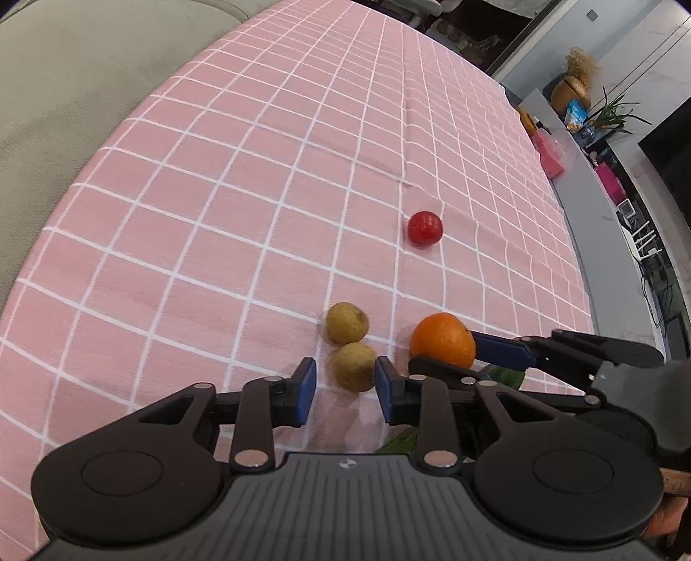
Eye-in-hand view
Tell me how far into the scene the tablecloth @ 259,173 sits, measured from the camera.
22.3 centimeters.
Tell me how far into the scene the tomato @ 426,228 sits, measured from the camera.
24.7 centimeters.
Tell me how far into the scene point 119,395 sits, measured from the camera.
12.8 centimeters.
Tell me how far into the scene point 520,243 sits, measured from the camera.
34.7 centimeters.
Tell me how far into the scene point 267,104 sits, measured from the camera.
26.2 centimeters.
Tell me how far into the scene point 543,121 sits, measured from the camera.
186.5 centimeters.
